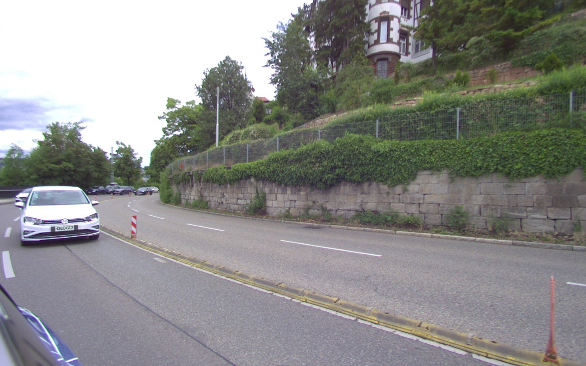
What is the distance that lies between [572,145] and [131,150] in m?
78.6

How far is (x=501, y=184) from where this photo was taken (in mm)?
8181

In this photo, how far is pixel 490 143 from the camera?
8.33 m

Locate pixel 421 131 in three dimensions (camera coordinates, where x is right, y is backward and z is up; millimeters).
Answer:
(4452, -10184, 1646)

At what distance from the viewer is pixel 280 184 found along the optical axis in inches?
543

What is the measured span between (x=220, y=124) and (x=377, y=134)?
21.9 meters

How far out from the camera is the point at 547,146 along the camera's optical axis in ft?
24.7

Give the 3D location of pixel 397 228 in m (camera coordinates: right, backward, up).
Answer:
(3.51, -9.82, -1.45)

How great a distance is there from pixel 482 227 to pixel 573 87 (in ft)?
13.3

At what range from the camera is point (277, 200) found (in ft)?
46.3

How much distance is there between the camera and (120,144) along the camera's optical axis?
237 ft

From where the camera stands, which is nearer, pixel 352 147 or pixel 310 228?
pixel 352 147

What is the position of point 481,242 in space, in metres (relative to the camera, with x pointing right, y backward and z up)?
(5.05, -7.98, -1.54)

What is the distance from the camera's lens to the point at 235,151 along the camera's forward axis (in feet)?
58.2

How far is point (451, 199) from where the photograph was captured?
8.94 metres

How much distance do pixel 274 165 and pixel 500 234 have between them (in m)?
8.59

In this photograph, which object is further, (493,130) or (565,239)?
(493,130)

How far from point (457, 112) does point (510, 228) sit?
142 inches

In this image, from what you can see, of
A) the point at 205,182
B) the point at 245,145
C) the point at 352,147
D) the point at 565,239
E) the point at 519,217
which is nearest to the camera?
the point at 565,239

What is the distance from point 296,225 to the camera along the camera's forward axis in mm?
12474

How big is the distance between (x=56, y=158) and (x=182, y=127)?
2300cm

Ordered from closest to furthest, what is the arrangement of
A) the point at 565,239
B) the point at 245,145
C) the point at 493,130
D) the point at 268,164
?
the point at 565,239, the point at 493,130, the point at 268,164, the point at 245,145

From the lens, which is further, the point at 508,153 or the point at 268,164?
the point at 268,164
